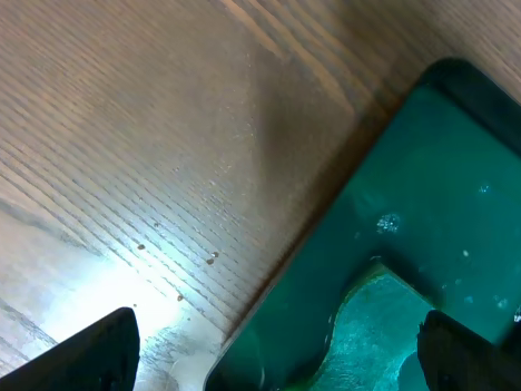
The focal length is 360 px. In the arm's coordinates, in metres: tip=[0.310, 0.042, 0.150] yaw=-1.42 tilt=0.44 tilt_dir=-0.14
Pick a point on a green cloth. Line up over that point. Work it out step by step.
Green cloth: at (366, 335)
Spot straight below the gripper: (248, 241)
Offset right in the image ≈ 0.077 m
Offset up in the image ≈ -0.059 m
Image right, in the arm's axes = (cos(yaw), sin(yaw)) = (cos(-1.42), sin(-1.42)) = (0.150, -0.989)
Image up, in the arm's axes = (-sin(yaw), cos(yaw)) = (0.989, 0.150)
Move = offset right × image right + offset up × image up = 0.077 × (0.150, -0.989) + (-0.059) × (0.989, 0.150) = (-0.047, -0.085) m
New position = tip + move = (0.310, 0.042) + (-0.047, -0.085) = (0.263, -0.043) m
Length of the move = √((-0.047)² + (-0.085)²) = 0.097 m
Already lined up (within 0.02 m)? 0.097 ≥ 0.02, so no
